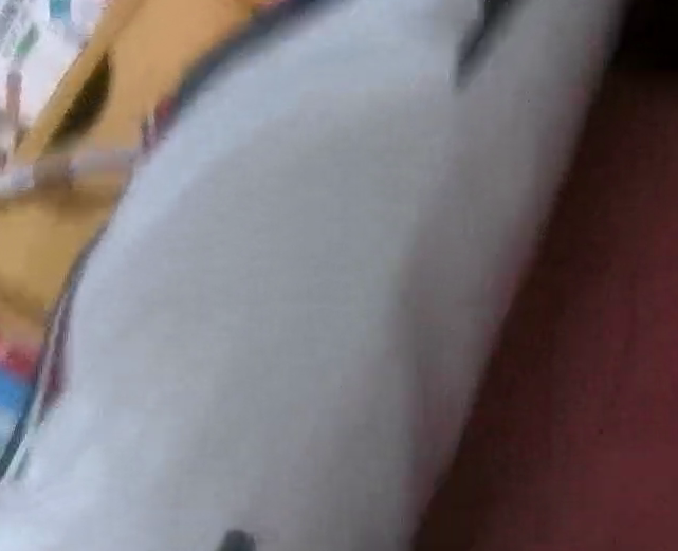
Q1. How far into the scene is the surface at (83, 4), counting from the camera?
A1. 43.2 centimeters

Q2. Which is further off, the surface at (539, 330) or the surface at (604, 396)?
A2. the surface at (539, 330)

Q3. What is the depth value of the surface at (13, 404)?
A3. 41.7 centimeters

